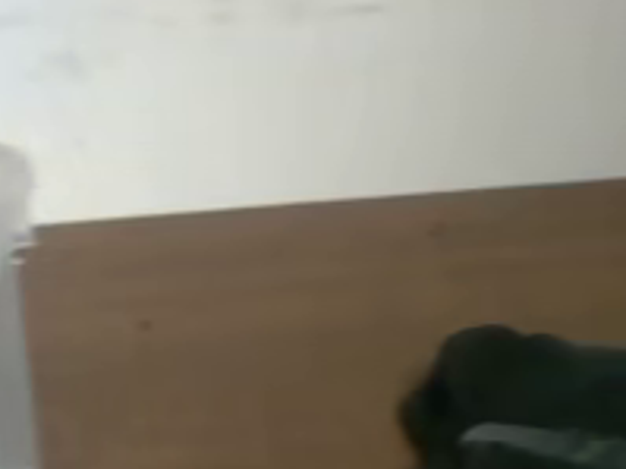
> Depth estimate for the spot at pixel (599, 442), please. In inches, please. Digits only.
13.8
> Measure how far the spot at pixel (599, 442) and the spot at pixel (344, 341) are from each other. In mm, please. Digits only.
160
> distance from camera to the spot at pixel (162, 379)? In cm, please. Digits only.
46.2
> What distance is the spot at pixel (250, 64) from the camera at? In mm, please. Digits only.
597
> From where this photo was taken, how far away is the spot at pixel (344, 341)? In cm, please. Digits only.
48.6
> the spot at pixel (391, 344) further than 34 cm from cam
Yes.
